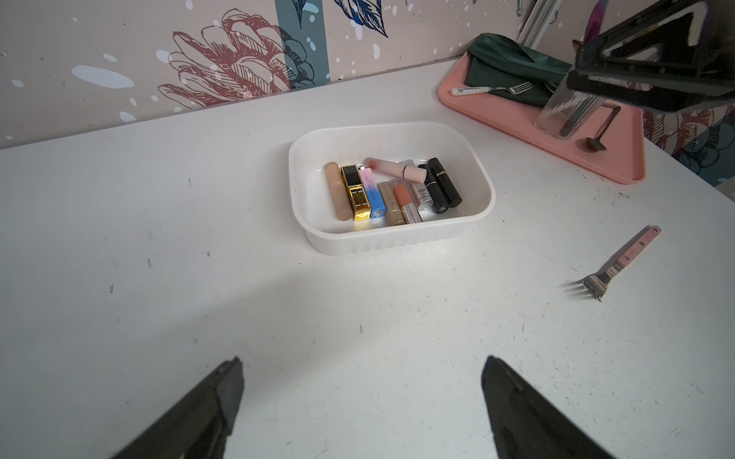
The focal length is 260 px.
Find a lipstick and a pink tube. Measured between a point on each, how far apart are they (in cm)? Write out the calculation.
Lipstick: at (350, 177), depth ~ 36.1 cm
Pink tube: at (396, 169), depth ~ 36.8 cm
Gap across the image ~ 6.6 cm
Depth gap = 36.8 - 36.1 = 0.7 cm
Distance = sqrt(gap across the image**2 + depth gap**2) = sqrt(6.6**2 + 0.7**2) = 6.6 cm
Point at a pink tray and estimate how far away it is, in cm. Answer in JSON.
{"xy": [618, 163], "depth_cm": 46.1}
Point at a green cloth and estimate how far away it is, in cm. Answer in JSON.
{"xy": [506, 64], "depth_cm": 57.4}
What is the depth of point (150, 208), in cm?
33.6
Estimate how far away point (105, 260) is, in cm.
29.6
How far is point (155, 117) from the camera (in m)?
0.457
